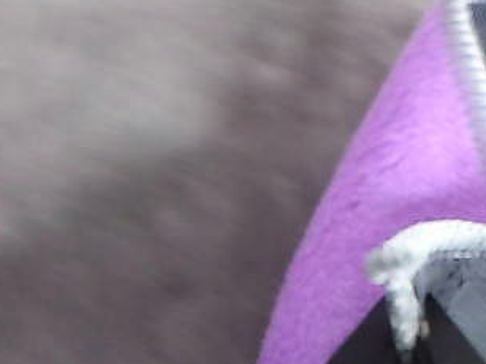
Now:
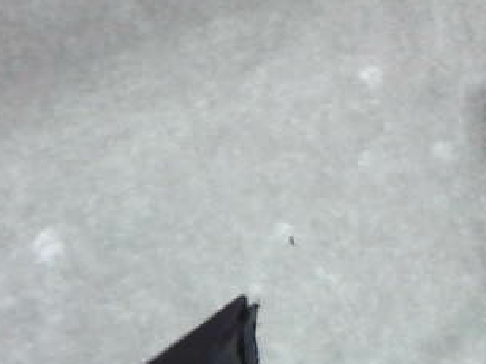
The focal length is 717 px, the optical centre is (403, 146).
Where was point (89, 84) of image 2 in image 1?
out of view
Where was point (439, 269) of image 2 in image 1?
out of view
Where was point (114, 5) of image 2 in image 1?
out of view
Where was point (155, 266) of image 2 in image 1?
out of view
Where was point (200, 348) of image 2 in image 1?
on the gripper
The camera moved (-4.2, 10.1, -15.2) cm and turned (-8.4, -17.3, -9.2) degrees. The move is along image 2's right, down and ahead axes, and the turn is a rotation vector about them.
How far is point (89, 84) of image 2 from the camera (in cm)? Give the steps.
Same point in image 1: out of view, so can't triangulate
Depth ≈ 23.8 cm
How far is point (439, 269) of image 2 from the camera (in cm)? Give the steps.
Same point in image 1: out of view, so can't triangulate
Depth ≈ 30.1 cm
